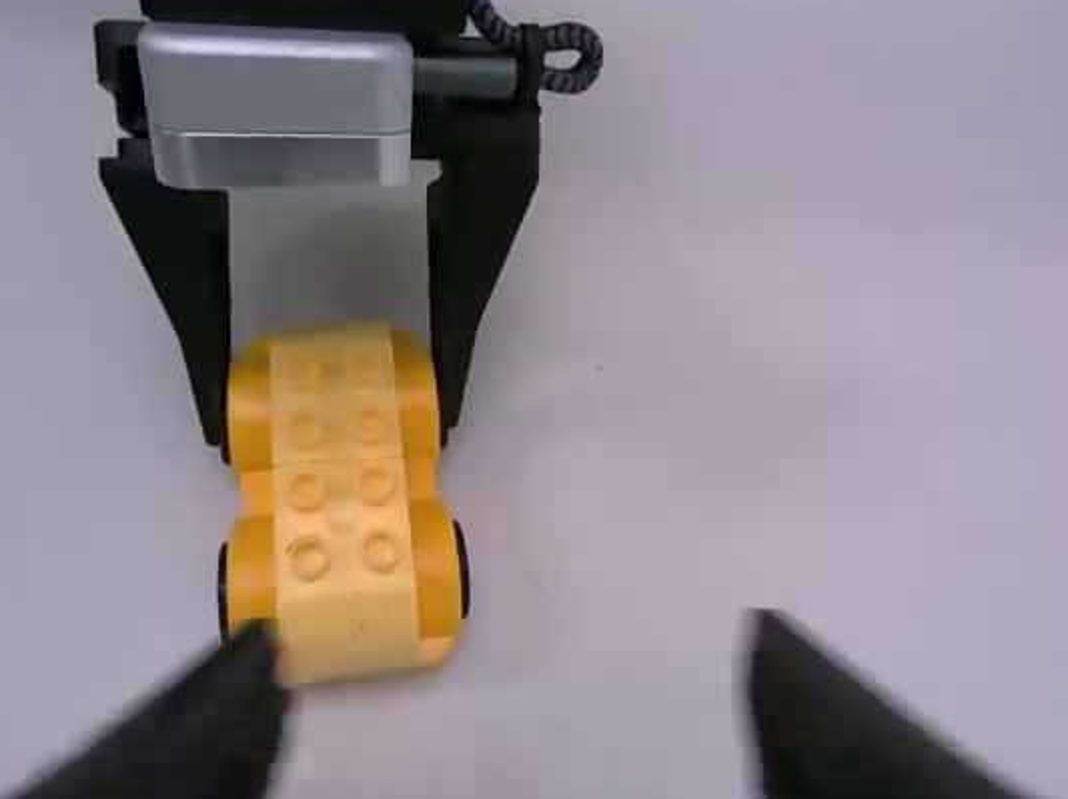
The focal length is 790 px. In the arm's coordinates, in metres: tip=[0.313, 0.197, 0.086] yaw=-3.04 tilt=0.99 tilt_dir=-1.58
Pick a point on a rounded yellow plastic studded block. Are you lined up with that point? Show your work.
Rounded yellow plastic studded block: at (343, 553)
Going straight down, the gripper lands at: (432, 749)
Gap right in the picture ≈ -0.026 m
Gap up in the picture ≈ 0.038 m
Picture right, in the arm's axes = (cos(yaw), sin(yaw)) = (cos(-3.04), sin(-3.04)) = (-0.995, -0.101)
Picture up, in the arm's axes = (-sin(yaw), cos(yaw)) = (0.101, -0.995)
Move = gap right * picture right + gap up * picture up = -0.026 * (-0.995, -0.101) + 0.038 * (0.101, -0.995) = (0.030, -0.035) m
New position = tip + move = (0.313, 0.197) + (0.030, -0.035) = (0.343, 0.162) m
Length of the move = sqrt(0.030^2 + (-0.035)^2) = 0.046 m
Lined up (within 0.02 m)? 0.046 >= 0.02, so no
